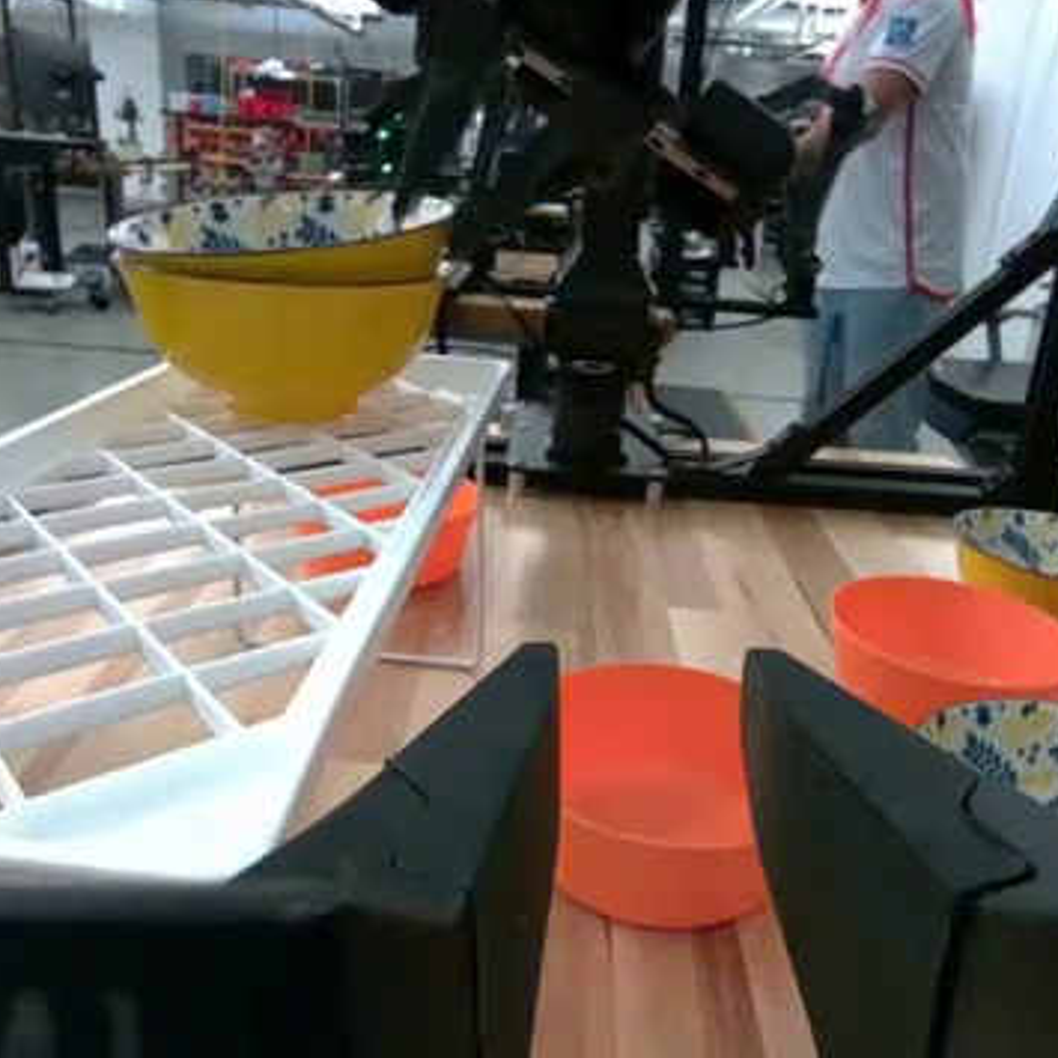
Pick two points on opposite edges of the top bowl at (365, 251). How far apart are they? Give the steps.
Real size ~ 11.1 cm
Edges: (108, 238), (445, 238)
Size in pixels = 445 - 108 = 337 px
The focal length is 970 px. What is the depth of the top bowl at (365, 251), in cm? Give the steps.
Distance from the camera = focal length * real size / size in pixels = 970 * 11.1 / 337 = 31.9 cm
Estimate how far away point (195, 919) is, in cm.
3.4
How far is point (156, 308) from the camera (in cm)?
32.1
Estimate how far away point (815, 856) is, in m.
0.083
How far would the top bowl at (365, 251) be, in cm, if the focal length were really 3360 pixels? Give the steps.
Distance from the camera = focal length * real size / size in pixels = 3360 * 11.1 / 337 = 110.7 cm
